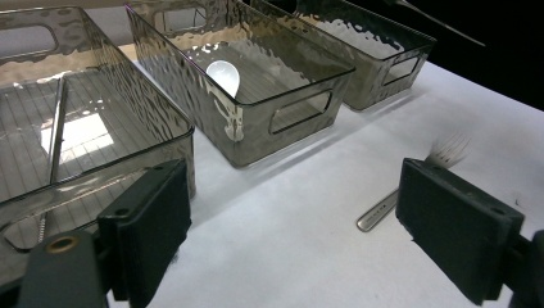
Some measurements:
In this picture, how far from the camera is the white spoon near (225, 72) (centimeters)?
It's 36.1 centimeters away.

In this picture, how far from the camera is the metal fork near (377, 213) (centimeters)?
It's 25.7 centimeters away.

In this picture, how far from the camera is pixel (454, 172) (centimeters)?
It's 31.6 centimeters away.

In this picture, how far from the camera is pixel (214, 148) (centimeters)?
It's 29.1 centimeters away.

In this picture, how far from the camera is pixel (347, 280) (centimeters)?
It's 21.0 centimeters away.

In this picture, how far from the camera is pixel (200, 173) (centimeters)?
It's 26.4 centimeters away.

